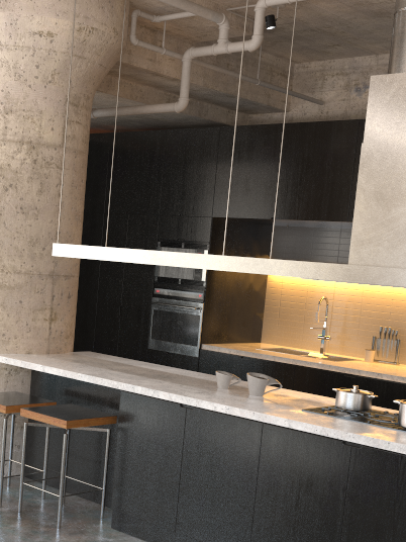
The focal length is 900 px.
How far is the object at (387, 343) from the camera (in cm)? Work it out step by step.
Opposite edges: (385, 326), (385, 362)
Real size ≈ 33.0 cm
Size in the image = 362 - 326 = 36 px
Depth = focal length × real size / size in the image = 900 × 33.0 / 36 = 825.0 cm
